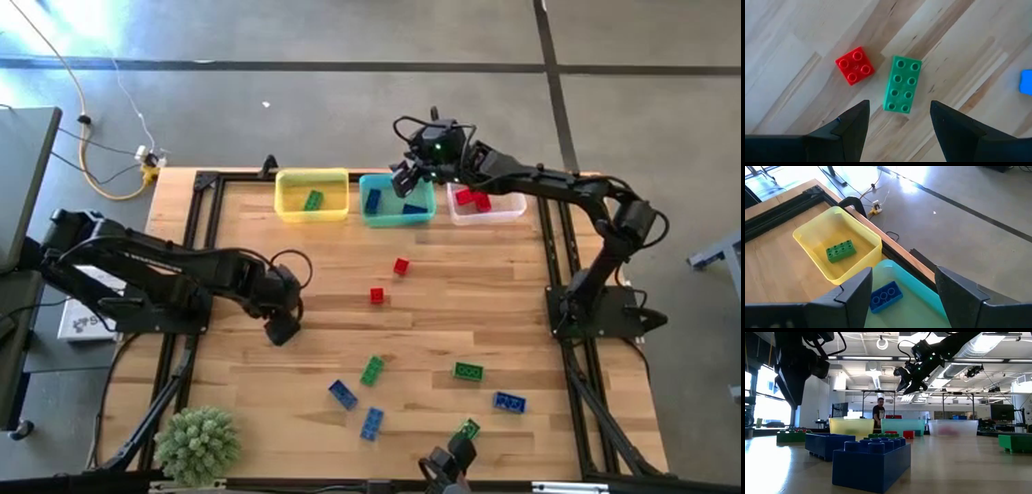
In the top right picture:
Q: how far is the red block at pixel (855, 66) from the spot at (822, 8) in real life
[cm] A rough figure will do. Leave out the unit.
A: 7
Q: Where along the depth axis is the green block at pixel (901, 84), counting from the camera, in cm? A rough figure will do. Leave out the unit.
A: 16
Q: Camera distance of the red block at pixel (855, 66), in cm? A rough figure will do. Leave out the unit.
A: 15
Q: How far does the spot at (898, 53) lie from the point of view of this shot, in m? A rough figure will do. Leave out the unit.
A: 0.17
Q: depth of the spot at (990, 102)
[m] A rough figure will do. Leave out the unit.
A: 0.21
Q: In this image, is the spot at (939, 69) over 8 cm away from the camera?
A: Yep
